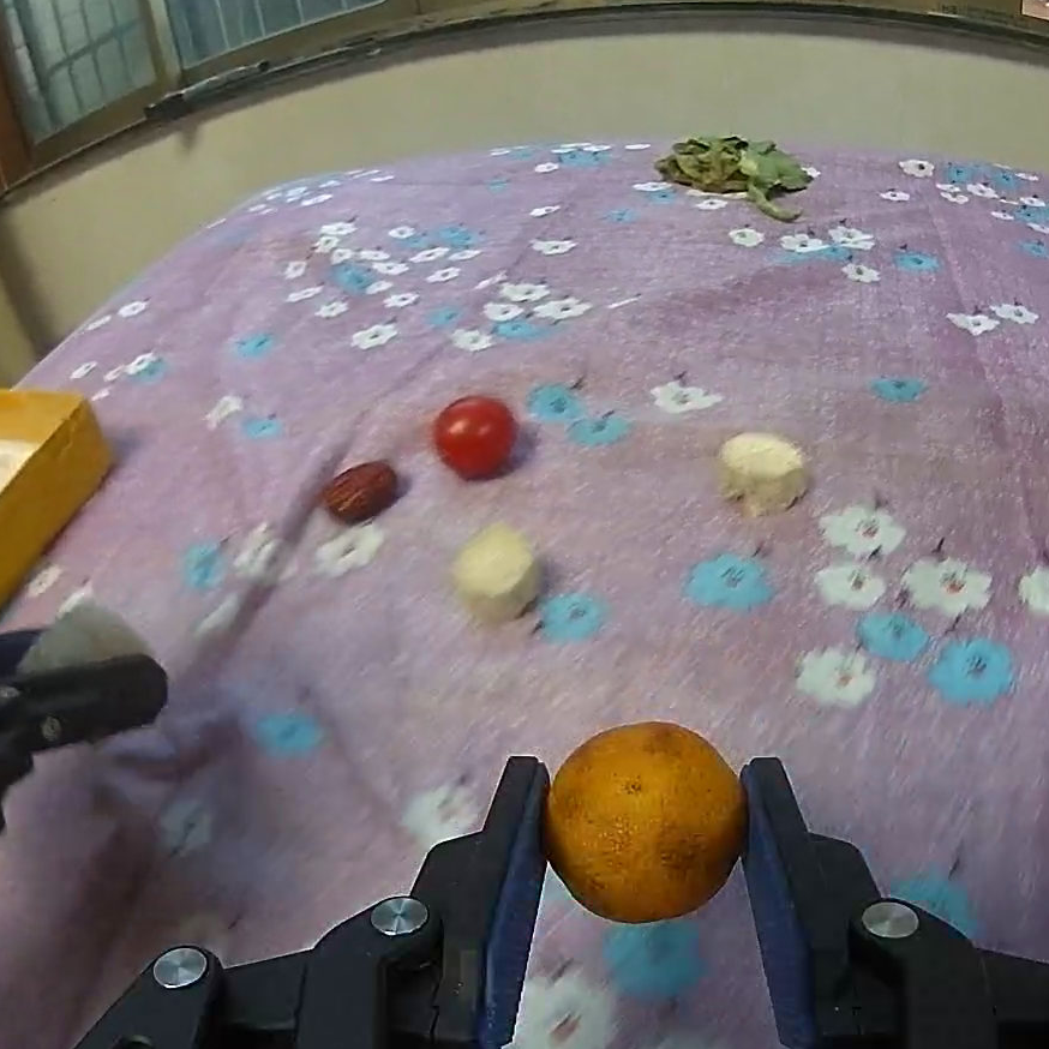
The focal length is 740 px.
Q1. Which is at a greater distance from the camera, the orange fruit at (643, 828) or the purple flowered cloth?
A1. the purple flowered cloth

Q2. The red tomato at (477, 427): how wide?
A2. 2.9cm

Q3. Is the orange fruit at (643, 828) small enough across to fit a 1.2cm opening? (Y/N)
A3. N

